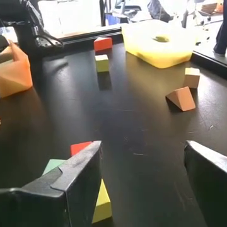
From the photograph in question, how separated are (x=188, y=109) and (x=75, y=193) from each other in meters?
0.334

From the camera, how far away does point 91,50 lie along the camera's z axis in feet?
2.069

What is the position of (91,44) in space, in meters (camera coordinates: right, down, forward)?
(-0.070, -0.219, 0.660)

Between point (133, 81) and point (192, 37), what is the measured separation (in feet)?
0.649

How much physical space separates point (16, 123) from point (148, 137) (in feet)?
0.739

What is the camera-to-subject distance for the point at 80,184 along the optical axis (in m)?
0.071

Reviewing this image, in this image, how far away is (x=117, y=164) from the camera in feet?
0.917

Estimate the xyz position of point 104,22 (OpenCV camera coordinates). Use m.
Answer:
(-0.113, -1.168, 2.648)

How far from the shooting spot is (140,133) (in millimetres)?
325

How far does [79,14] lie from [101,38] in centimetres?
264.3

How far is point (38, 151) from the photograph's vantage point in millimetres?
307

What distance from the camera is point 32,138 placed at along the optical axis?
33.1cm

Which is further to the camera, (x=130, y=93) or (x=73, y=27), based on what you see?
(x=73, y=27)

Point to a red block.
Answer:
(77, 147)

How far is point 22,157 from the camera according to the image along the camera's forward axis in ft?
0.981

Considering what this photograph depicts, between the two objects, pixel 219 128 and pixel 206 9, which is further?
pixel 206 9

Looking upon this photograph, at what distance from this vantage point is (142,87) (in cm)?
43.7

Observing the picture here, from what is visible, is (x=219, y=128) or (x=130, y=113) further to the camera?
(x=130, y=113)
